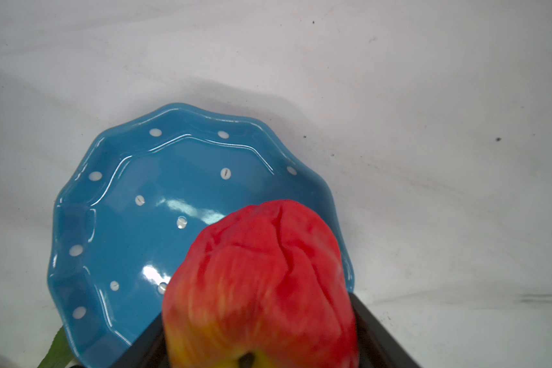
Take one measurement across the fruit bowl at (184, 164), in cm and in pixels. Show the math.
True size: about 18.0 cm
Opposite edges: (48, 268), (320, 177)
Apparent size = sqrt((320 - 48)^2 + (268 - 177)^2) = 287 px
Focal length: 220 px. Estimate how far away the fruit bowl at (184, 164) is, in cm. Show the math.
Depth = focal length * true size / apparent size = 220 * 18.0 / 287 = 13.8 cm
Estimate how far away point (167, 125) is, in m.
0.13
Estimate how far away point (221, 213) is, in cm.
14.1
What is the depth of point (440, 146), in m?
0.13
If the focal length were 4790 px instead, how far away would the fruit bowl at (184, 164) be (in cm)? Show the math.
Depth = focal length * true size / apparent size = 4790 * 18.0 / 287 = 300.4 cm
